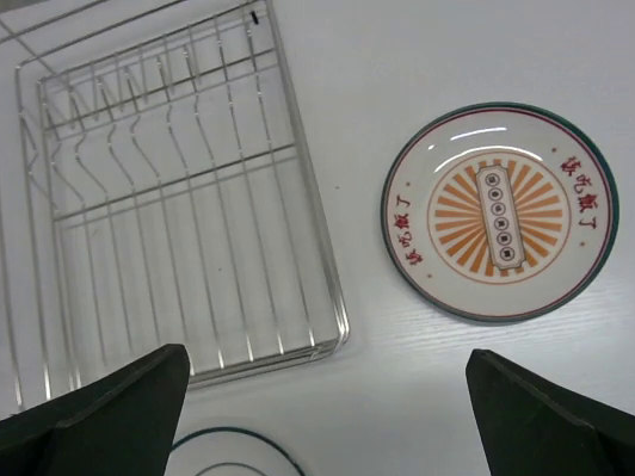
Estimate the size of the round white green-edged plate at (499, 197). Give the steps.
Actual size: about 20.0 cm
Edges: (382, 212), (617, 212)
Apparent size = 617 - 382 = 235 px
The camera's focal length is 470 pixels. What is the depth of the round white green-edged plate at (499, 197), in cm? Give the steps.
Distance = focal length * actual size / apparent size = 470 * 20.0 / 235 = 40.0 cm
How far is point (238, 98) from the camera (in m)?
0.49
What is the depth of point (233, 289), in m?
0.46
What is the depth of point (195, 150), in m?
0.49
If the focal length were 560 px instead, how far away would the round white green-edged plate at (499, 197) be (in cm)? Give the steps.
Distance = focal length * actual size / apparent size = 560 * 20.0 / 235 = 47.7 cm
